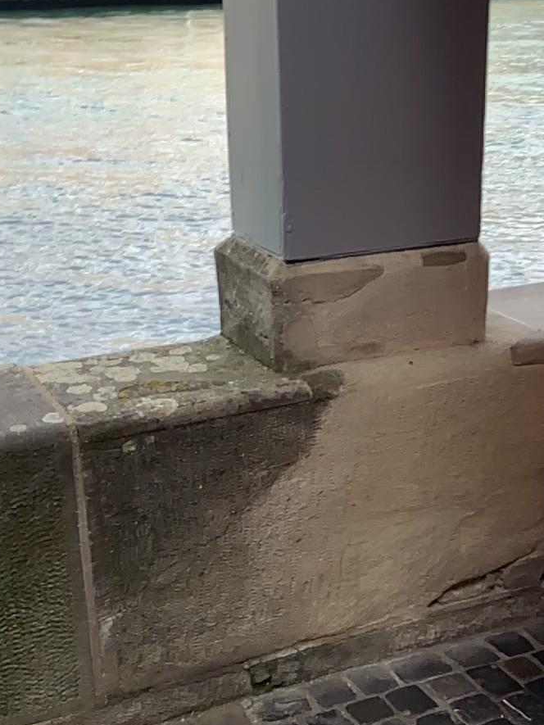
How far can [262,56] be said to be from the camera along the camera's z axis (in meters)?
2.53

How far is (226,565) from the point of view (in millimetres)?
2658

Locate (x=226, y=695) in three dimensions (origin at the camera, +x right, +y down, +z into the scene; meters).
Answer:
(-0.10, 0.70, 2.73)

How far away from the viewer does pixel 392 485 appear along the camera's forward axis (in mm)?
2780

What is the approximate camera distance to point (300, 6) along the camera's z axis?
247cm

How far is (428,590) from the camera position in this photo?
114 inches

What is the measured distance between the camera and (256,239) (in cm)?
273

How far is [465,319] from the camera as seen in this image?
9.18 feet

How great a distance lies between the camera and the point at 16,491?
95.3 inches

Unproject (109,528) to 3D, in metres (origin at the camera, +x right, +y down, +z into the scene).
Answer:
(-0.31, 0.32, 2.52)

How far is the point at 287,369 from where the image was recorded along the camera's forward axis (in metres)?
2.69

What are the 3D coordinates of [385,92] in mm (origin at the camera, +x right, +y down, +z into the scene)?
(226, -532, 2599)
